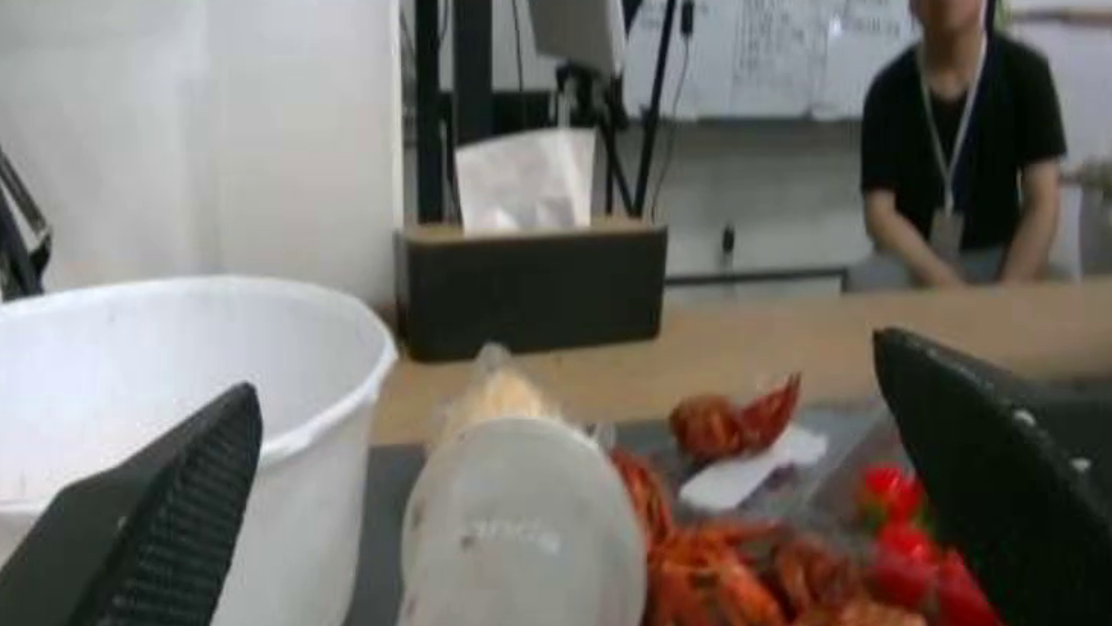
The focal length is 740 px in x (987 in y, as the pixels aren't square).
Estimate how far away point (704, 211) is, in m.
2.939
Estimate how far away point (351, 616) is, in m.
0.338
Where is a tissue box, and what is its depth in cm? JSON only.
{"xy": [555, 289], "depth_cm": 64.6}
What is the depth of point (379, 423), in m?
0.520
